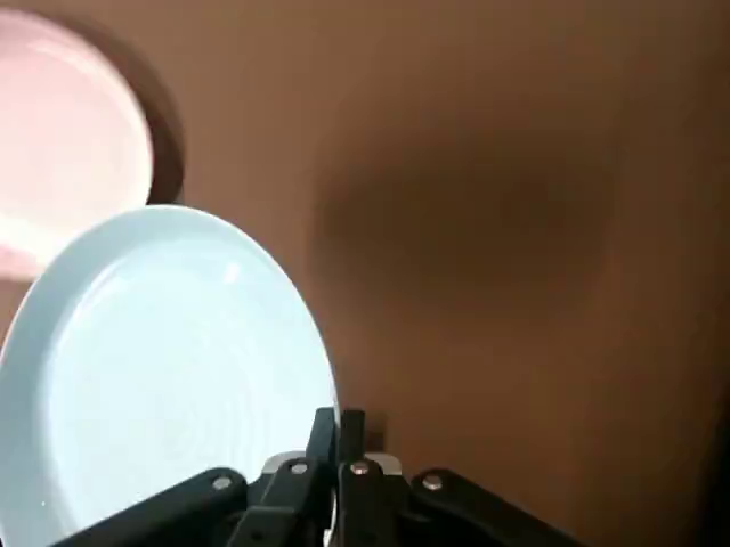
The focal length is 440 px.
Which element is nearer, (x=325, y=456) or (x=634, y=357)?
(x=325, y=456)

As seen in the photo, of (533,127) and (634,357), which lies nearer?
(533,127)

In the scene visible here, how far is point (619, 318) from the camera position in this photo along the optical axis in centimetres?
39.7

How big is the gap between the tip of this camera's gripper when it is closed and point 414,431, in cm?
27.1

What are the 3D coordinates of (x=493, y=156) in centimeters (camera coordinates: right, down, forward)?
(10.3, -9.7, 35.9)

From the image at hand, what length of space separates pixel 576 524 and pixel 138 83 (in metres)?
0.562

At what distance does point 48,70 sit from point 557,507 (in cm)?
58.0

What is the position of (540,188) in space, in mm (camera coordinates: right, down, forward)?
(145, -73, 367)

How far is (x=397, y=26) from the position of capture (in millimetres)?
333

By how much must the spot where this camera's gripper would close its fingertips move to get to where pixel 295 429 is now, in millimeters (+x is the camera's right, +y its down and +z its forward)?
(-17, 1, 4)

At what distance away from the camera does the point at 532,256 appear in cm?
37.9

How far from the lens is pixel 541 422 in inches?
16.29

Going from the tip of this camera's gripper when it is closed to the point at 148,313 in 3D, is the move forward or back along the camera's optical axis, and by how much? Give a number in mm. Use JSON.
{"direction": "forward", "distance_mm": 23}

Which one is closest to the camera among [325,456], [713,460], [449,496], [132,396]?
[449,496]

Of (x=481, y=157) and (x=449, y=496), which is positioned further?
(x=481, y=157)

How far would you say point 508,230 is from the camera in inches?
14.66

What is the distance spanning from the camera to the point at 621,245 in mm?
383

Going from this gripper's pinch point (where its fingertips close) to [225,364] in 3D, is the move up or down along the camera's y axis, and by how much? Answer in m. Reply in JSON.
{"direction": "up", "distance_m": 0.021}

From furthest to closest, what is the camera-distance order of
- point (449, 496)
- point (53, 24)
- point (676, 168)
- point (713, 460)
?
point (713, 460)
point (676, 168)
point (53, 24)
point (449, 496)

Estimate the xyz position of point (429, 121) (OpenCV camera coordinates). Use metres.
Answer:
(0.050, -0.122, 0.349)

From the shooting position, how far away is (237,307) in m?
0.167

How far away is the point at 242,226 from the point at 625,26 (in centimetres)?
34.3

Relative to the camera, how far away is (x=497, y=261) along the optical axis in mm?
377

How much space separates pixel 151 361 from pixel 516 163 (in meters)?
0.306

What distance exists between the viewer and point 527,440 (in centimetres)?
41.7

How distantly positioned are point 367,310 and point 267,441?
22.1cm

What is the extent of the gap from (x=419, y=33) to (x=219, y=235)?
26.0cm
